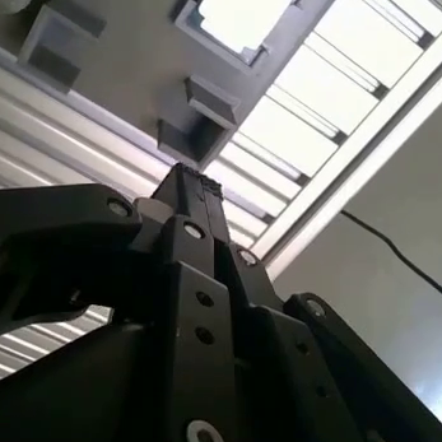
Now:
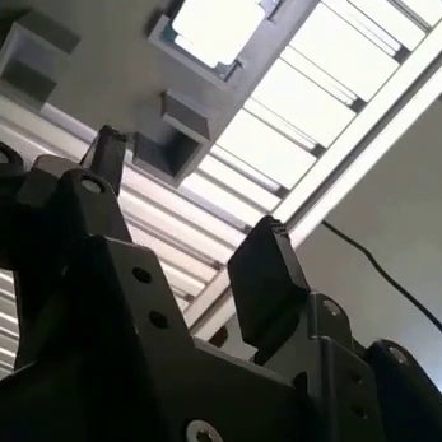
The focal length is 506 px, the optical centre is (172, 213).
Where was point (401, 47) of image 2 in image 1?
[425, 33]
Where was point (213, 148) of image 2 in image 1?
[235, 135]
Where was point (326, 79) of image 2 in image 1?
[350, 66]
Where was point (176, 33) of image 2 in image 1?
[202, 18]
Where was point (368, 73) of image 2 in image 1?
[392, 59]
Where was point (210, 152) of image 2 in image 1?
[232, 139]
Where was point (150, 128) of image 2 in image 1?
[174, 114]
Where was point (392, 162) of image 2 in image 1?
[398, 158]
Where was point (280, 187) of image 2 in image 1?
[301, 175]
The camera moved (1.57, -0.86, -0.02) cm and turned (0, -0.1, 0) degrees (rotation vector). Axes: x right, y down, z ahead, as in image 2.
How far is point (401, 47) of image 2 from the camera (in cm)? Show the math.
Same point in image 1: (425, 33)
Lens distortion: small
With the camera's turn undone = (425, 33) rotated by (0, 0.1, 0) degrees = (426, 33)
Shift in x = 426 − 401 = 25 px
Pixels from centre = 426 − 172 = 254 px
Depth = (focal length × move right − pixels from centre × move ahead) / shift = (506 × 1.57 − 254 × (-0.02)) / 25 = (794.42 − (-5.08)) / 25 = 799.5 / 25 = 32.0 cm
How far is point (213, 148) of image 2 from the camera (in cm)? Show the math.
Same point in image 1: (235, 135)
Lens distortion: small
With the camera's turn undone = (235, 135) rotated by (0, 0.1, 0) degrees = (236, 135)
Shift in x = 236 − 213 = 23 px
Pixels from centre = 236 − 172 = 64 px
Depth = (focal length × move right − pixels from centre × move ahead) / shift = (506 × 1.57 − 64 × (-0.02)) / 23 = (794.42 − (-1.28)) / 23 = 795.7 / 23 = 34.6 cm
